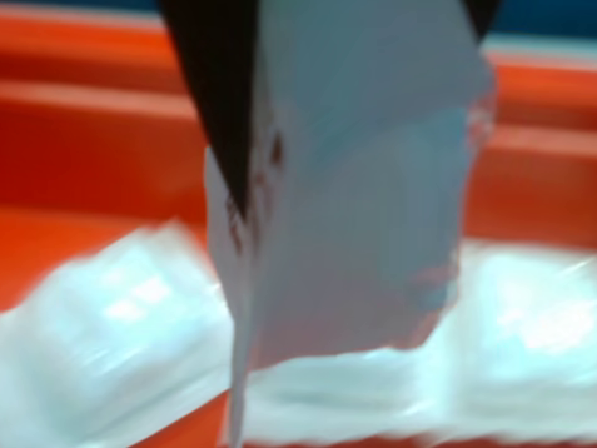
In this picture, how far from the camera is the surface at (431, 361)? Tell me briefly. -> Close to 24.3 centimetres.
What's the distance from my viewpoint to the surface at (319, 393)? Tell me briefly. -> Its depth is about 23.4 centimetres.
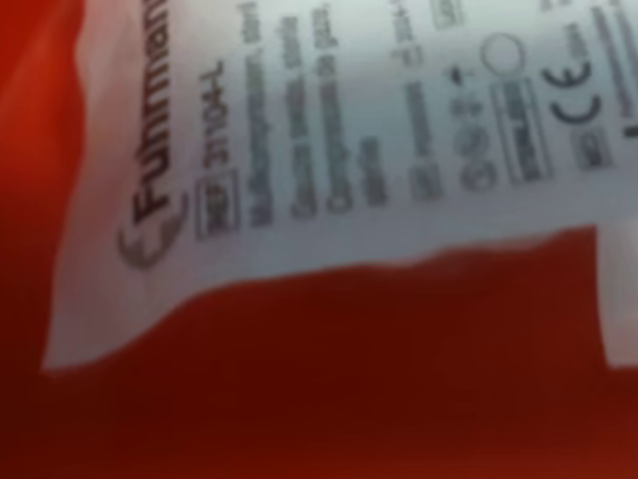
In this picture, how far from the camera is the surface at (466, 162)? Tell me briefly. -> Close to 11.2 centimetres.
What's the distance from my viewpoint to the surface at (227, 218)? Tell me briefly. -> Its depth is about 11.4 centimetres.
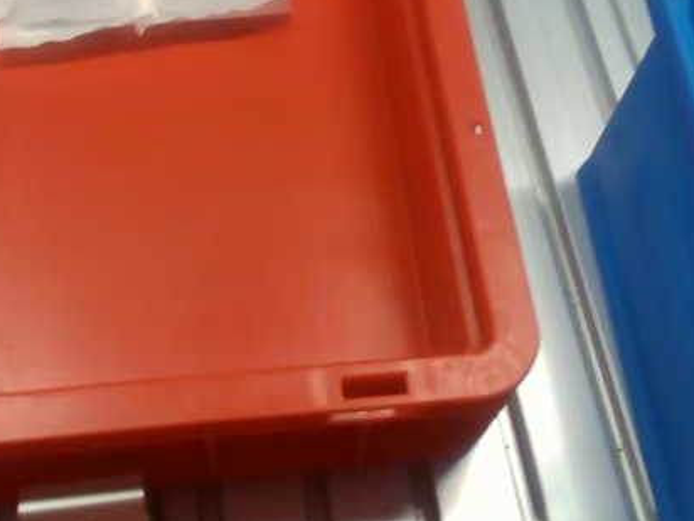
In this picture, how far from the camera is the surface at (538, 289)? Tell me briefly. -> Close to 43.3 centimetres.
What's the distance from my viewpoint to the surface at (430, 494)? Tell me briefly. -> Its depth is about 39.5 centimetres.
